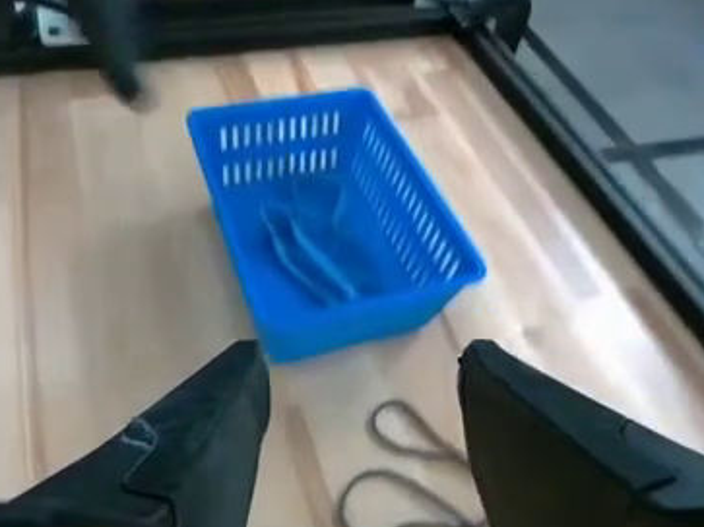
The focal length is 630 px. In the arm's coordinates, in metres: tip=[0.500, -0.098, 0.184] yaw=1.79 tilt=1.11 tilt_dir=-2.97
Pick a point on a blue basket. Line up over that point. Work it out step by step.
Blue basket: at (352, 250)
Where the gripper would land: below the picture
Offset right in the picture ≈ 0.027 m
Offset up in the picture ≈ 0.198 m
Picture right, in the arm's axes = (cos(yaw), sin(yaw)) = (cos(1.79), sin(1.79)) = (-0.217, 0.976)
Picture up, in the arm's axes = (-sin(yaw), cos(yaw)) = (-0.976, -0.217)
Move = offset right × picture right + offset up × picture up = 0.027 × (-0.217, 0.976) + 0.198 × (-0.976, -0.217) = (-0.199, -0.017) m
Goal = tip + move = (0.500, -0.098) + (-0.199, -0.017) = (0.301, -0.115) m
Length of the move = √((-0.199)² + (-0.017)²) = 0.200 m
Lined up before moving (within 0.02 m)? 0.200 ≥ 0.02, so no
